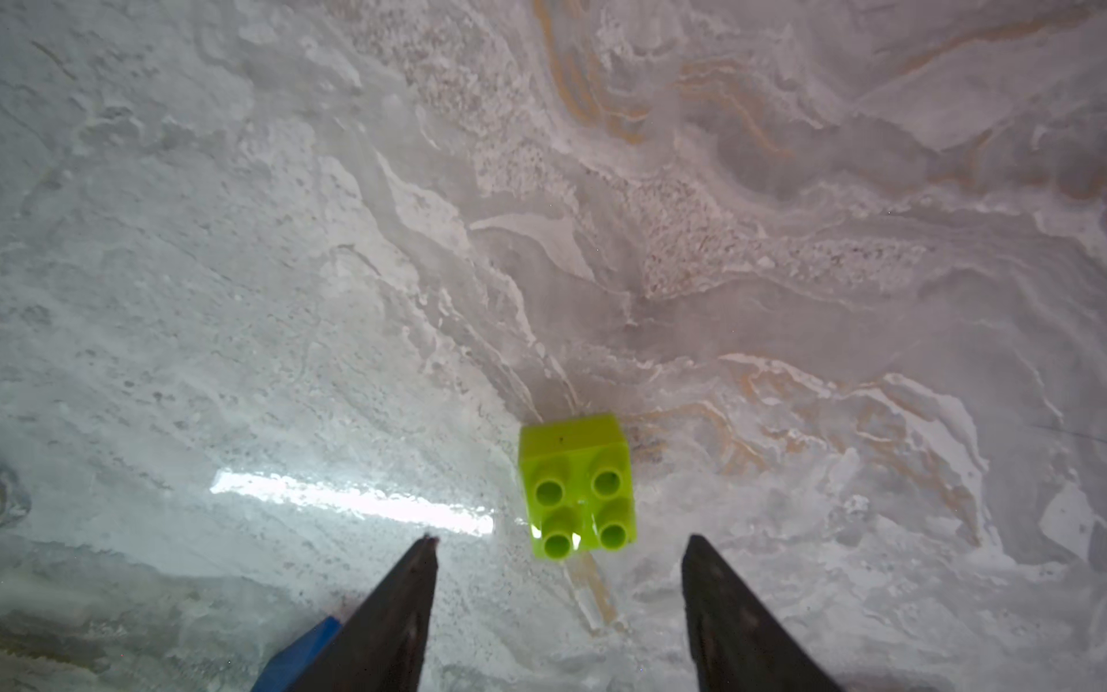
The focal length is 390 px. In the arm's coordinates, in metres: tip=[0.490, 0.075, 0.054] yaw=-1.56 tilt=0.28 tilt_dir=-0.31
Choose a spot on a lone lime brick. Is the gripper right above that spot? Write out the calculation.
Lone lime brick: at (575, 478)
Going straight down, the gripper lands at: (551, 519)
Gap right in the image ≈ 0.007 m
Gap up in the image ≈ 0.010 m
Image right, in the arm's axes = (cos(yaw), sin(yaw)) = (cos(-1.56), sin(-1.56)) = (0.011, -1.000)
Image up, in the arm's axes = (-sin(yaw), cos(yaw)) = (1.000, 0.011)
Move = gap right * image right + gap up * image up = 0.007 * (0.011, -1.000) + 0.010 * (1.000, 0.011) = (0.010, -0.007) m
New position = tip + move = (0.490, 0.075) + (0.010, -0.007) = (0.500, 0.068) m
Distance to move = sqrt(0.010^2 + (-0.007)^2) = 0.012 m
Lined up (within 0.02 m)? 0.012 < 0.02, so yes
